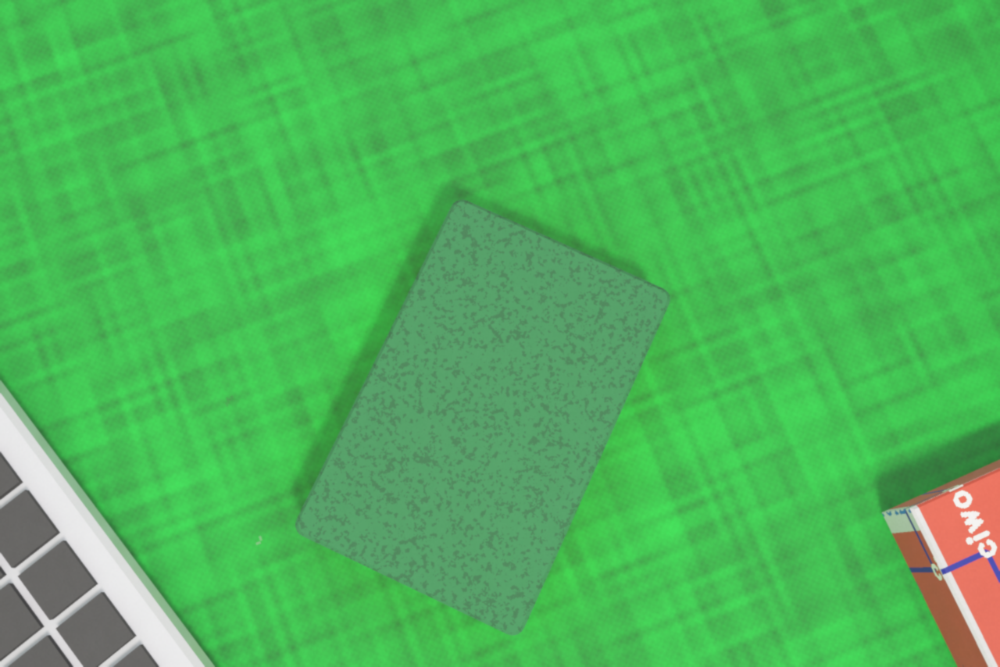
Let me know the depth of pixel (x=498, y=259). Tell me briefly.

Around 0.347 metres.

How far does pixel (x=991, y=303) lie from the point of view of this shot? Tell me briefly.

Somewhere near 0.373 metres.

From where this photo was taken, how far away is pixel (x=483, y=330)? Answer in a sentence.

Pixel (x=483, y=330) sits about 0.343 metres away.

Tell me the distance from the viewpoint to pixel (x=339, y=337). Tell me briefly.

Approximately 0.370 metres.

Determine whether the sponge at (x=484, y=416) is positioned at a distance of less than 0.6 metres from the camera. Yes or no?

yes

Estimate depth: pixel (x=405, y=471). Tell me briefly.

About 0.334 metres.

